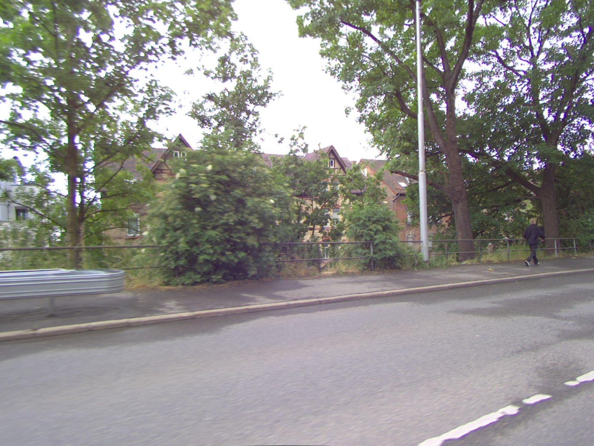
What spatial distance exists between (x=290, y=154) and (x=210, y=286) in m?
16.1

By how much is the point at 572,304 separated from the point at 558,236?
16.9 metres

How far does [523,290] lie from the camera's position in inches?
346

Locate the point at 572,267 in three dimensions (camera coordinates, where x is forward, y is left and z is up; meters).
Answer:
(13.49, -10.03, -1.54)

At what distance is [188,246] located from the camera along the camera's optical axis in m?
8.36

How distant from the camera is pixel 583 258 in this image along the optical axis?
51.1 feet

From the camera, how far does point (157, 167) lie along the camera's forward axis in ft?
103

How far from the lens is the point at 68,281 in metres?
5.60

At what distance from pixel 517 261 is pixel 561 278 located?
316cm

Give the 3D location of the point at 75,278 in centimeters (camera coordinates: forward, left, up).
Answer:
(567, 347, -84)

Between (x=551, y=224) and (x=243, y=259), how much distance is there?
17.3 m

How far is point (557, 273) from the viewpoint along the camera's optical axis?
11847 mm

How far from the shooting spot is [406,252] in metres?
12.5

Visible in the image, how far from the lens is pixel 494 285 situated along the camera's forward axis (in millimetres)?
9211

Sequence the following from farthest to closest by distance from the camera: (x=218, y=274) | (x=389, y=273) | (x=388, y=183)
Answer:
(x=388, y=183) > (x=389, y=273) > (x=218, y=274)

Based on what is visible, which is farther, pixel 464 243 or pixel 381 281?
pixel 464 243

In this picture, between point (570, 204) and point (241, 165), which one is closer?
point (241, 165)

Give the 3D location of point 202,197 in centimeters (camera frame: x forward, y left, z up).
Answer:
(847, 220, 57)

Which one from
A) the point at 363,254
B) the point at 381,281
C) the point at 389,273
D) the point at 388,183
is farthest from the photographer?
the point at 388,183

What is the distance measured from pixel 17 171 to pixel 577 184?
3133 centimetres

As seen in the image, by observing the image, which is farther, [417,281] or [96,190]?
[96,190]

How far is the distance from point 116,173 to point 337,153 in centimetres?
2658

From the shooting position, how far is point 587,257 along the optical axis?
1619 cm
